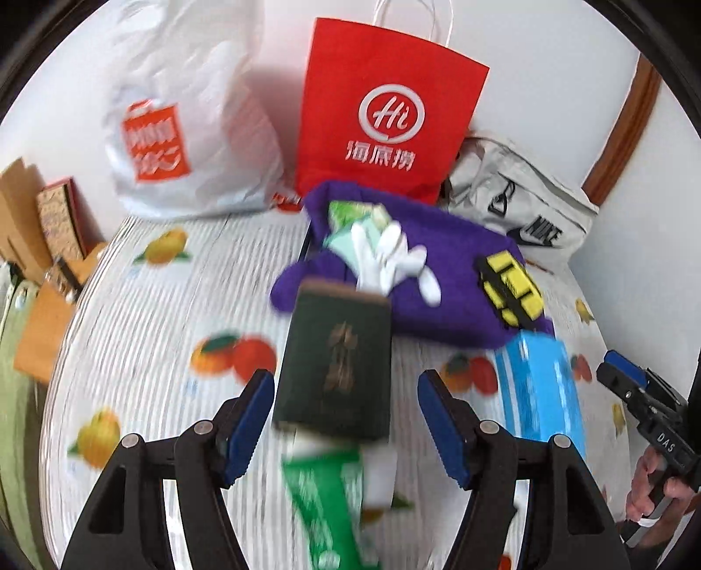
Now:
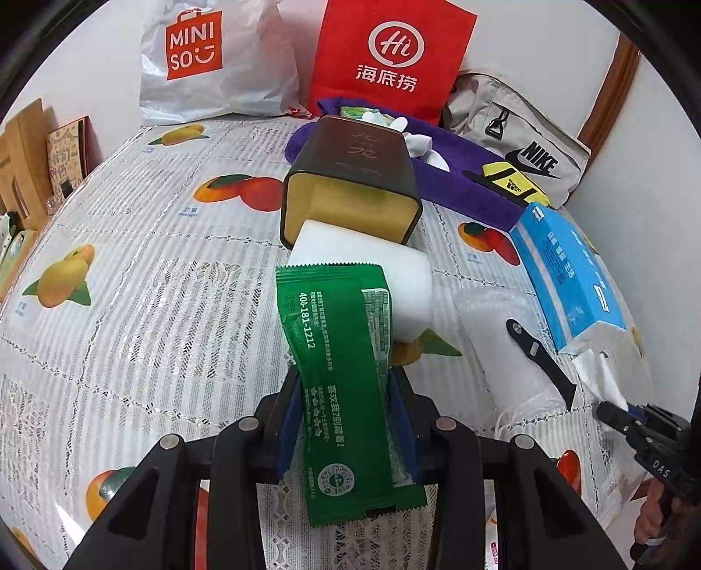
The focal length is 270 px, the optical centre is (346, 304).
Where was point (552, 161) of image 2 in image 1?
[557, 232]
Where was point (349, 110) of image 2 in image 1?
[339, 210]
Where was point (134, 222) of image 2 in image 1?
[145, 394]
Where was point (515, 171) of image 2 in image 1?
[513, 266]
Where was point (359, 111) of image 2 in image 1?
[349, 212]
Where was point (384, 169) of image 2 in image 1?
[358, 401]
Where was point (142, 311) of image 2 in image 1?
hidden
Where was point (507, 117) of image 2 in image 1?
[513, 192]
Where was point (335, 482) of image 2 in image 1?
out of view
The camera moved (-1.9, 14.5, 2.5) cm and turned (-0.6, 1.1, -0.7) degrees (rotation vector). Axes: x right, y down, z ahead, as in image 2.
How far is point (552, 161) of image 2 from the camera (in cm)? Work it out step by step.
Same point in image 1: (557, 232)
Lens distortion: too large to triangulate
Depth: about 34.9 cm
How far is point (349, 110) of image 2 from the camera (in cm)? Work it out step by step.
Same point in image 1: (339, 210)
Lens distortion: too large to triangulate
Depth: about 30.2 cm
